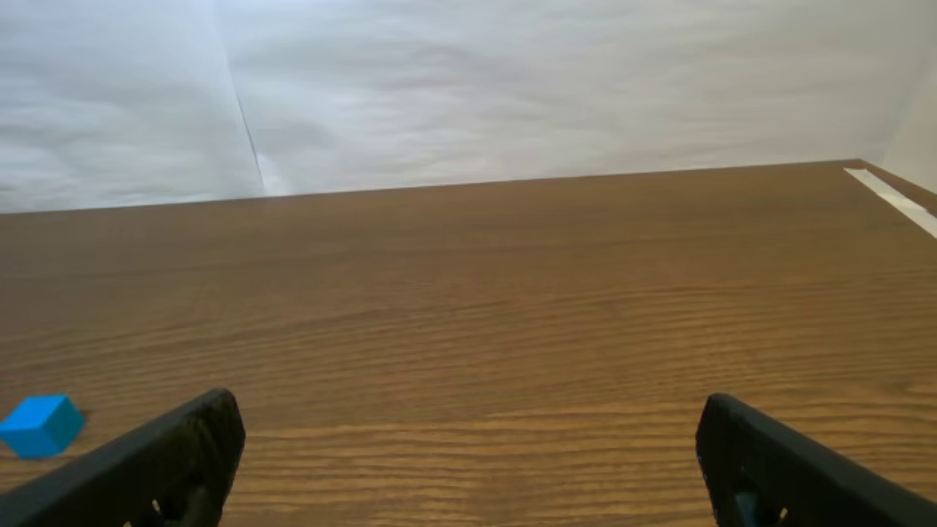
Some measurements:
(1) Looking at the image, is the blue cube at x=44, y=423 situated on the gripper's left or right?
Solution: Left.
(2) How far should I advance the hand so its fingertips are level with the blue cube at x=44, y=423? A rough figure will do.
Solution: 13 centimeters.
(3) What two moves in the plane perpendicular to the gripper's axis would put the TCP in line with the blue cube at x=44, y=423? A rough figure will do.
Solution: Left 26 centimeters, down 15 centimeters.
